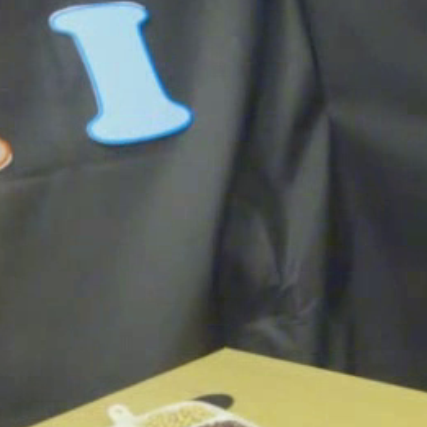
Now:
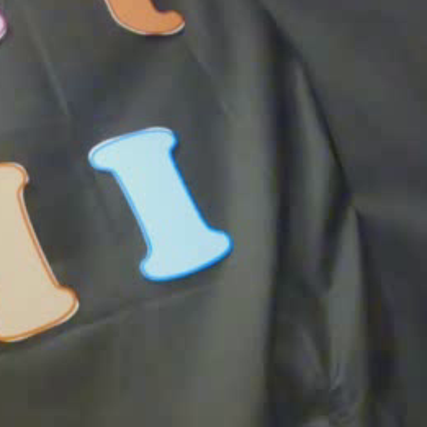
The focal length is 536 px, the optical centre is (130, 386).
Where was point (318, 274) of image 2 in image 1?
[281, 168]
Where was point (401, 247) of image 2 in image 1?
[373, 161]
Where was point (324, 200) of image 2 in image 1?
[297, 100]
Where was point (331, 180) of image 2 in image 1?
[307, 84]
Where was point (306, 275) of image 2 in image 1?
[269, 167]
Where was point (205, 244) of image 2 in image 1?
[162, 115]
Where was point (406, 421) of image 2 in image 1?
[357, 336]
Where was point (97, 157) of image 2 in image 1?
[58, 21]
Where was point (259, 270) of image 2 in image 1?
[218, 152]
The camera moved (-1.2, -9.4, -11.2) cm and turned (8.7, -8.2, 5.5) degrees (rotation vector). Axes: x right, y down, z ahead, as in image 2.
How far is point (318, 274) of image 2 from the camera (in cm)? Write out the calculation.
Match in image 1: (281, 168)
Lens distortion: too large to triangulate
Depth ≈ 102.0 cm
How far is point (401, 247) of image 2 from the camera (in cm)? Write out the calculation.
Match in image 1: (373, 161)
Lens distortion: too large to triangulate
Depth ≈ 97.7 cm
